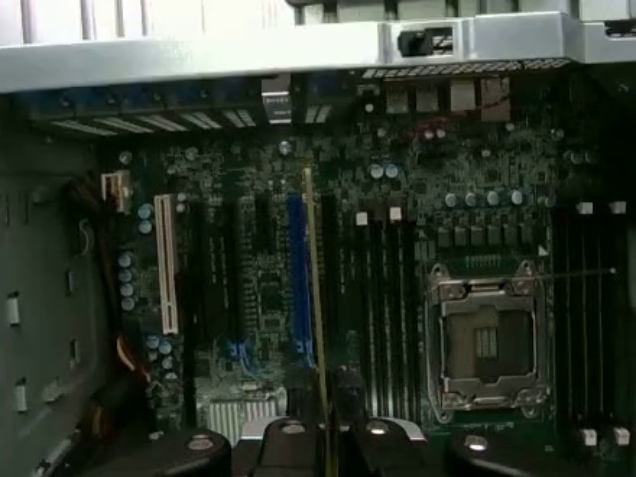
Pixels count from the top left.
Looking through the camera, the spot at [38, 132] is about 10.4 inches away.
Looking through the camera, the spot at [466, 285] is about 14.4 inches away.
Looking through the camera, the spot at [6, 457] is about 9.0 inches away.
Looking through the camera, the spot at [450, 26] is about 8.1 inches away.
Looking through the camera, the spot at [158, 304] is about 14.2 inches away.
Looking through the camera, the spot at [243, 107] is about 10.1 inches away.
